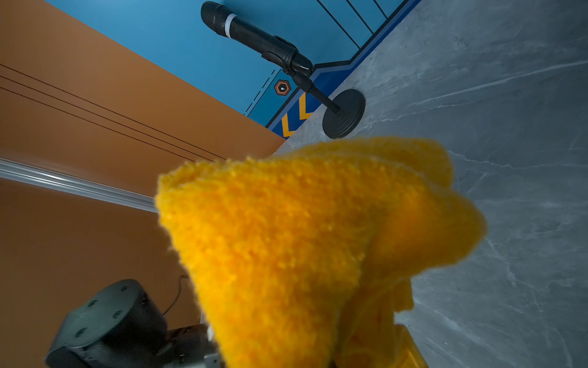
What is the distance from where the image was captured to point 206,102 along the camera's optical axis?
582 mm

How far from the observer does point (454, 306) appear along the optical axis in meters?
0.241

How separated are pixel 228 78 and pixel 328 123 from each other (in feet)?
0.915

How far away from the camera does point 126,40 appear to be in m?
0.450

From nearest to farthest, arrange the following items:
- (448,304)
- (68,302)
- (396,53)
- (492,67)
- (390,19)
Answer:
(448,304), (492,67), (396,53), (390,19), (68,302)

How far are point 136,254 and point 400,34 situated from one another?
1.072 metres

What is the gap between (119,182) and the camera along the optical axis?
0.815 meters

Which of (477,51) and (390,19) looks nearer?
(477,51)

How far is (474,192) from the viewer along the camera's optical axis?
0.258 metres

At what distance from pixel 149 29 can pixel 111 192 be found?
66.6 cm

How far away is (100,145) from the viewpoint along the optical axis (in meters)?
0.665

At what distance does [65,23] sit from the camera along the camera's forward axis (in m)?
0.418

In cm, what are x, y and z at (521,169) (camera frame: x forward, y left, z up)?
(23.1, -26.3, 1.1)

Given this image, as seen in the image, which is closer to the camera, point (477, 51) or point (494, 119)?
point (494, 119)

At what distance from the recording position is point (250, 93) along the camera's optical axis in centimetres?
56.9

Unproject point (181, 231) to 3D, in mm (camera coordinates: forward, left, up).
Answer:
(50, 26, -12)

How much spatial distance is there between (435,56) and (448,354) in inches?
16.00

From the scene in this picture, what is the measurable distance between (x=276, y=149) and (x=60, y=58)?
0.570m

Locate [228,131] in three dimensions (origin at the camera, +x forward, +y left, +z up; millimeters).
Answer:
(664, 192, 146)

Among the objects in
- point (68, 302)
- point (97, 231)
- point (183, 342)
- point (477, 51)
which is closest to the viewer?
point (183, 342)

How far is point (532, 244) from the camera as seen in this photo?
20.9 cm

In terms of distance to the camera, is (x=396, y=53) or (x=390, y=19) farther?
(x=390, y=19)

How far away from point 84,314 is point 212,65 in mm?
490
